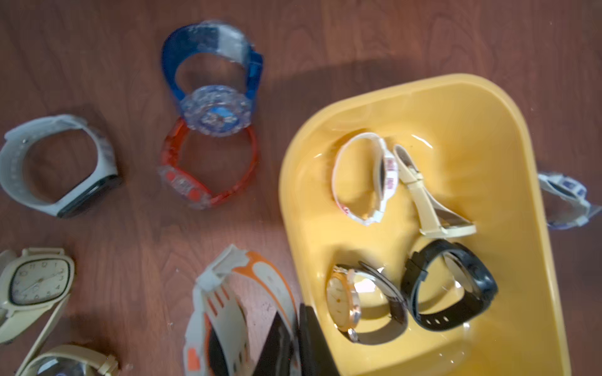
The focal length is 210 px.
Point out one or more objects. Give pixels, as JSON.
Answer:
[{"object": "white-and-orange watch", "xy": [228, 293]}]

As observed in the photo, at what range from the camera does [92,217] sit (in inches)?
6.52

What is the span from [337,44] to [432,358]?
28.3cm

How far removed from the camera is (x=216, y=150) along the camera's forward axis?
174 millimetres

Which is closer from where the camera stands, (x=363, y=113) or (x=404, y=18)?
(x=363, y=113)

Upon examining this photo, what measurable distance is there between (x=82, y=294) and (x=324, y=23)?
0.289 meters

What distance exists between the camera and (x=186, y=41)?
0.149m

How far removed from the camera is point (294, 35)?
179mm

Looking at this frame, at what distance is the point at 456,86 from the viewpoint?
0.134 metres

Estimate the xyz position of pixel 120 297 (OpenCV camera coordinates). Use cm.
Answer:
(-14.3, 8.1, 17.0)

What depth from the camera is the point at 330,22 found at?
183 millimetres

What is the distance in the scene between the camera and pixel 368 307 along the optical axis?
19.2 centimetres

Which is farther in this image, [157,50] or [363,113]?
[157,50]

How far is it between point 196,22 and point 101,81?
86 millimetres

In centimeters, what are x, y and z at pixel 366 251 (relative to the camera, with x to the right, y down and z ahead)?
(6.2, 5.1, 19.0)

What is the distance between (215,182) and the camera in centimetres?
17.5

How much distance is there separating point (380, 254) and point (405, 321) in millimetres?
53

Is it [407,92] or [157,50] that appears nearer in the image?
[407,92]
